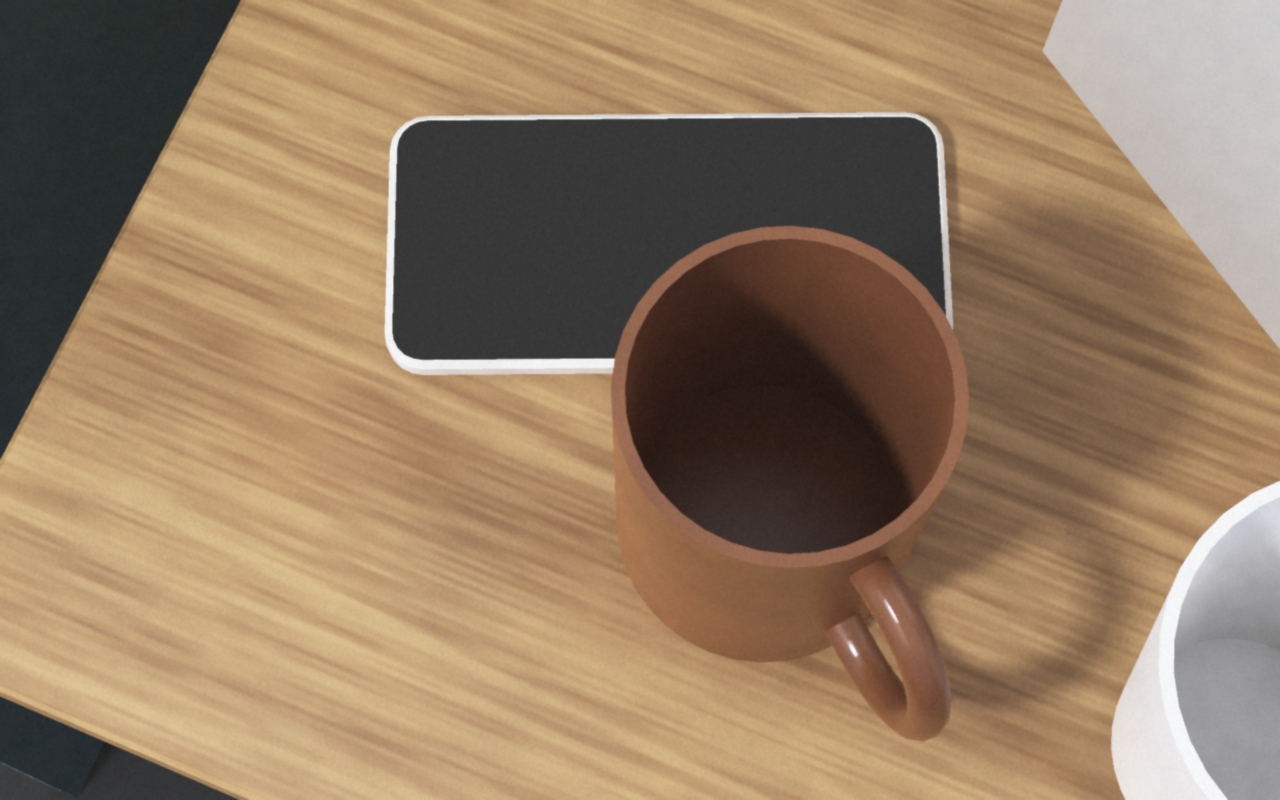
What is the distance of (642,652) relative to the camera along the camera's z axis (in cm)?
56.2

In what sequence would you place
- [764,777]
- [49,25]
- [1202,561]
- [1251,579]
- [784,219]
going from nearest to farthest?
[1202,561], [1251,579], [764,777], [784,219], [49,25]

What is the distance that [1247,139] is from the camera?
21.12 inches

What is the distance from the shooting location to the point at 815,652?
1.839 feet

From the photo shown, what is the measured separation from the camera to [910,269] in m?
0.584

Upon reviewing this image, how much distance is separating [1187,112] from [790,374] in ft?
0.400

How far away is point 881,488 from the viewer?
571 millimetres

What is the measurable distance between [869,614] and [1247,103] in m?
0.158

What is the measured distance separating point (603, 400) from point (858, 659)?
0.103 m

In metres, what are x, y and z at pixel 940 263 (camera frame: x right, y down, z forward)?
(0.081, -0.037, 0.585)

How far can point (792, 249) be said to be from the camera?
0.482 m

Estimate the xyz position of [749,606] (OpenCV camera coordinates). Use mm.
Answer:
(25, 47, 496)

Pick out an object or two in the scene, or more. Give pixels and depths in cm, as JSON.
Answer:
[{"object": "mug", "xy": [790, 455], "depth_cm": 57.3}]

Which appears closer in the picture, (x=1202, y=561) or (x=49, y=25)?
(x=1202, y=561)

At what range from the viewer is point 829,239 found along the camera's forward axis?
1.563 ft

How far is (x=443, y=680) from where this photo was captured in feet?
1.836

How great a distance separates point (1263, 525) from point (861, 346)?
10.5cm

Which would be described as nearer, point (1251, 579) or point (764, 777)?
point (1251, 579)
